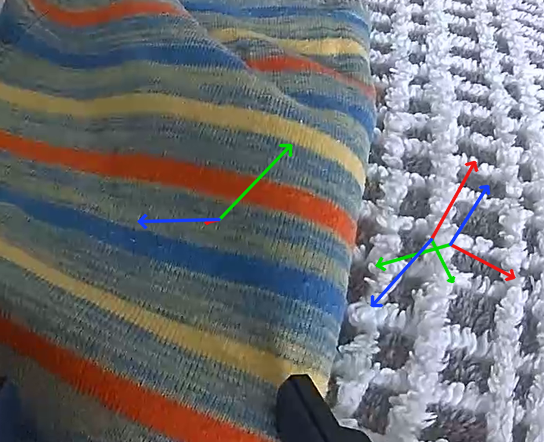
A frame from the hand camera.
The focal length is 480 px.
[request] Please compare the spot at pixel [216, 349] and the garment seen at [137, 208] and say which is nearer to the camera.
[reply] The spot at pixel [216, 349].
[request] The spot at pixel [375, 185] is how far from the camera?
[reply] About 202mm.
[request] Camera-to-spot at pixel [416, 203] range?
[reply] About 199mm.
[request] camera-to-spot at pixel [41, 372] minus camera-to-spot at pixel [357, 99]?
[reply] About -95mm.
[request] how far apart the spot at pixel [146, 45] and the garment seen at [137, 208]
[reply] About 80mm.
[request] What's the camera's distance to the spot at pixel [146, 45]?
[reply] About 189mm.
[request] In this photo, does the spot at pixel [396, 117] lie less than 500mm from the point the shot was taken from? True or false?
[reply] True.
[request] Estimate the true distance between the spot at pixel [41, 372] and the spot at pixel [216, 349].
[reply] About 49mm.
